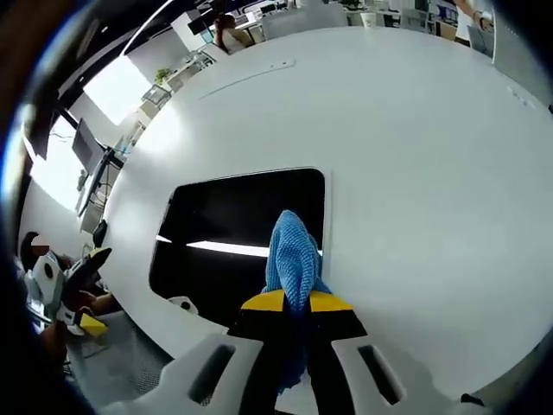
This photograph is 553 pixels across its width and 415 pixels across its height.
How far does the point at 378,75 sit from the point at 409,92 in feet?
0.249

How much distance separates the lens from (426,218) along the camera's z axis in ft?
0.391

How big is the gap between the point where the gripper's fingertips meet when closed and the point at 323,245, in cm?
3.4

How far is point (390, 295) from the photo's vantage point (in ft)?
0.352

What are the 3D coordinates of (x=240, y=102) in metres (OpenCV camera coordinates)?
(-0.090, -0.213, 0.306)

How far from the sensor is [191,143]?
299 millimetres

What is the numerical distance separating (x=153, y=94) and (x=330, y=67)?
12.266ft

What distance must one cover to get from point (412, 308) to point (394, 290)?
2.3 cm

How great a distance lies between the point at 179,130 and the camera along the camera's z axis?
366 millimetres

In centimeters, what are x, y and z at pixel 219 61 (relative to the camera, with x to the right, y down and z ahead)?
(-37.8, -84.7, 72.7)

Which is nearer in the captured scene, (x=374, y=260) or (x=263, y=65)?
(x=374, y=260)

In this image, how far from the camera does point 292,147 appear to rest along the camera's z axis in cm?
19.7

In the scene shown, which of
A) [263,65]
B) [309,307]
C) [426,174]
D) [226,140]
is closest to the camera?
[309,307]

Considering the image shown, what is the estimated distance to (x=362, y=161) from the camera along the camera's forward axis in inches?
6.34

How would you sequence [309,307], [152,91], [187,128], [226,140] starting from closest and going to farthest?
[309,307]
[226,140]
[187,128]
[152,91]

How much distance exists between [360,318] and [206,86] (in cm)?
71.6

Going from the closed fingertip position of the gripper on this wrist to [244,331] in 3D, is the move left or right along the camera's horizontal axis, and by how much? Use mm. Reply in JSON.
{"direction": "left", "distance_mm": 29}

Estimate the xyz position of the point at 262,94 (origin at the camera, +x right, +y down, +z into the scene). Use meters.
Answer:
(-0.045, -0.218, 0.291)

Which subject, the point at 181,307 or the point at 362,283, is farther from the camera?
the point at 181,307

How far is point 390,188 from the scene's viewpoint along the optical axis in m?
0.140

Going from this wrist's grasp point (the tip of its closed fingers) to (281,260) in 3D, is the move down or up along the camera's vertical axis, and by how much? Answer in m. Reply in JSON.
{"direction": "up", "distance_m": 0.026}

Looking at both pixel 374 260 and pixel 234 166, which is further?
pixel 234 166

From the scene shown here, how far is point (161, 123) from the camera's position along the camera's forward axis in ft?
1.646

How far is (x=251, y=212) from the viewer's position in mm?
172

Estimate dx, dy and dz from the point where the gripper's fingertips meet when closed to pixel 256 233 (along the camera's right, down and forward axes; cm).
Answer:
(-3.8, -3.5, 3.3)

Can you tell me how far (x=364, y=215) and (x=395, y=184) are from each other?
43mm

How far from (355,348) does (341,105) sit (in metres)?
0.253
